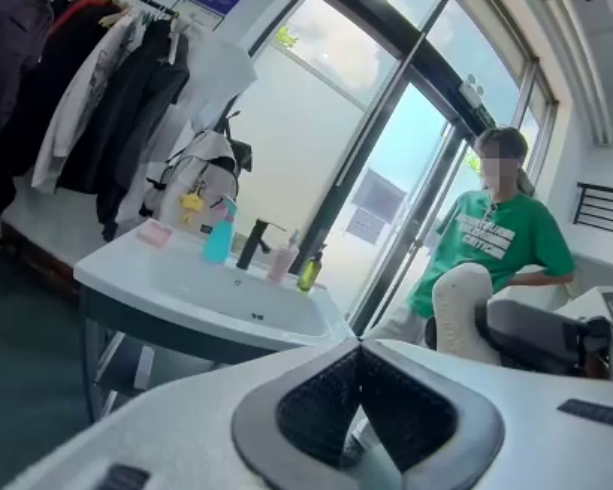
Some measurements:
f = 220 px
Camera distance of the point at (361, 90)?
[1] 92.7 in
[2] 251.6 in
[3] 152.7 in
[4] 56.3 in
4
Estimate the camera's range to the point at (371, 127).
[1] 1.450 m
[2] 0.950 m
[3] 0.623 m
1
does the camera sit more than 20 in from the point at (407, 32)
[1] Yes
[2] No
1
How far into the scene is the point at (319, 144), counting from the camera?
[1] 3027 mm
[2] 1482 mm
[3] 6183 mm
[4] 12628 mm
2
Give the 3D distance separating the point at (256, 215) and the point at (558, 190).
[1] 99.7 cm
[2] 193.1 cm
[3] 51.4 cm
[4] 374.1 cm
4
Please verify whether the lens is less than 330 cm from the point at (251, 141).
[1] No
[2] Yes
2
